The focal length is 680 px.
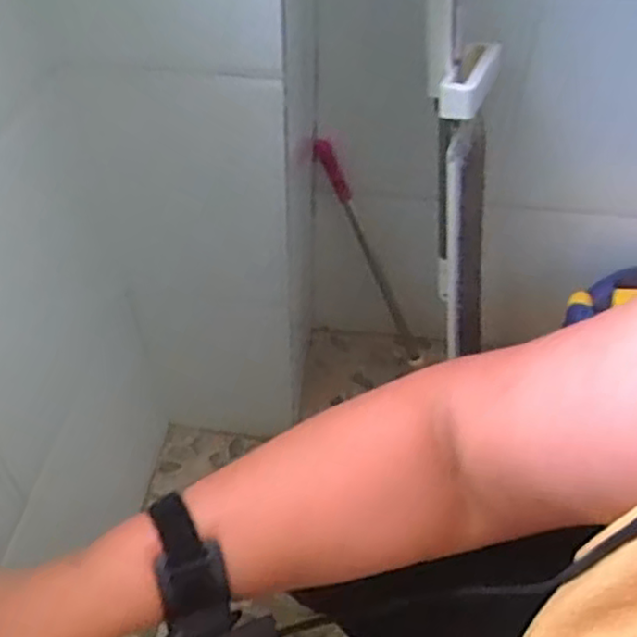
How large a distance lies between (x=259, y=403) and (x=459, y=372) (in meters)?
0.693

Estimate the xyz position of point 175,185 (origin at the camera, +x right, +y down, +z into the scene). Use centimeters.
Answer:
(-17.6, -16.3, 83.7)

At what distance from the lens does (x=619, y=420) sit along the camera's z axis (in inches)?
11.52

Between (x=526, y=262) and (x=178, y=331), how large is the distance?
53.2 centimetres

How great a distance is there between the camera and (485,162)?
916 mm

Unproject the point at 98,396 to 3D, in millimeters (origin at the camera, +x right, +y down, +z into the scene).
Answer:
(-344, 122, 1064)

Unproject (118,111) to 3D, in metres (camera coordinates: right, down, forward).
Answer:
(-0.227, -0.234, 0.771)

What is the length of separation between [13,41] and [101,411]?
55.9cm

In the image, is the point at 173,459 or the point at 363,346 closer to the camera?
the point at 173,459

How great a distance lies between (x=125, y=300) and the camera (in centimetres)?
97.7

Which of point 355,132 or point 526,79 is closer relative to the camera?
point 526,79

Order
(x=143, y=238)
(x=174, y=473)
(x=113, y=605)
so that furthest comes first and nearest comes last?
(x=174, y=473), (x=143, y=238), (x=113, y=605)

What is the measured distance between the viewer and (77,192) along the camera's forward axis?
2.901 ft

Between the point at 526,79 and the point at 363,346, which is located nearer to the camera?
the point at 526,79

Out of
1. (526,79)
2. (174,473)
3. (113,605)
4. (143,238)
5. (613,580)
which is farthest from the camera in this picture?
(174,473)

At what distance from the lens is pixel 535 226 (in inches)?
39.28

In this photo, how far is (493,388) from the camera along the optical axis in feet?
1.191

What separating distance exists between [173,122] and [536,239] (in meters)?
0.555

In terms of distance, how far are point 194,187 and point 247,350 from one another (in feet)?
0.914

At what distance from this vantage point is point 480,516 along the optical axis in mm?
396

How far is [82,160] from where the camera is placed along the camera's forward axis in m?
0.845

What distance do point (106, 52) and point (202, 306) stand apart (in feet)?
1.223

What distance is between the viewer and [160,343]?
1016 mm
